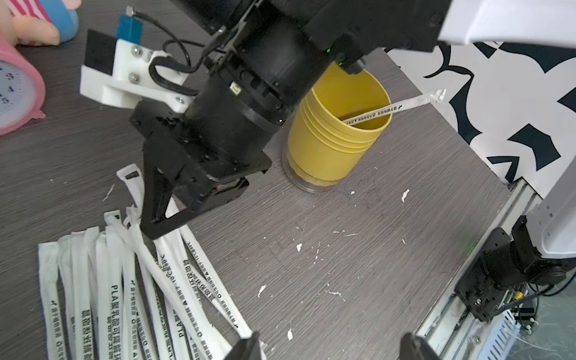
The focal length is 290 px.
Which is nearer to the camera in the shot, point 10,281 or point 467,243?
point 10,281

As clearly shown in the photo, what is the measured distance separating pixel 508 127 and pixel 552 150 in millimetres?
103

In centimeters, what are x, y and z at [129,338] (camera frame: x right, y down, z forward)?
(-15.2, 14.6, 29.5)

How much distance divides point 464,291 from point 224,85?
0.465 meters

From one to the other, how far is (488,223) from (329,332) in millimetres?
413

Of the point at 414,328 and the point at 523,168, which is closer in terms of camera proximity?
the point at 414,328

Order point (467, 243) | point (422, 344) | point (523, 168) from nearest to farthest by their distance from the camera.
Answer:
point (422, 344)
point (467, 243)
point (523, 168)

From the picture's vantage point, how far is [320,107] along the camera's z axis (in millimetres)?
334

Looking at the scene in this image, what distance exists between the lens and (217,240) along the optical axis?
1.233 feet

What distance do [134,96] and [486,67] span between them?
730mm

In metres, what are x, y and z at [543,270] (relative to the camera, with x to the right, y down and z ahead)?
(0.380, 0.125, 0.371)

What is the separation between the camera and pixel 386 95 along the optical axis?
37.5 cm

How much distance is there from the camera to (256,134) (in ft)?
0.643

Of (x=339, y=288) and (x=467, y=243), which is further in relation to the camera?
(x=467, y=243)

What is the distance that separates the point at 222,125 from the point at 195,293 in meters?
0.220

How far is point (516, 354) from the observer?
0.400 metres

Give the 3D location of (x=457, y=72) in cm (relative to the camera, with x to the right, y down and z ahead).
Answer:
(43.2, -25.5, 68.1)

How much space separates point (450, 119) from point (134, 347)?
801 millimetres

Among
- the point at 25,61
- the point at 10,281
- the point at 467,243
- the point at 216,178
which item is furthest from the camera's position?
the point at 467,243

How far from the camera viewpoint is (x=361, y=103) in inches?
16.10

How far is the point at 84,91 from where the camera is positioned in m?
0.224

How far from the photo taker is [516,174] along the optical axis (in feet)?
2.144

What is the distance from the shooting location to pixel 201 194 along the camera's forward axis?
0.189m
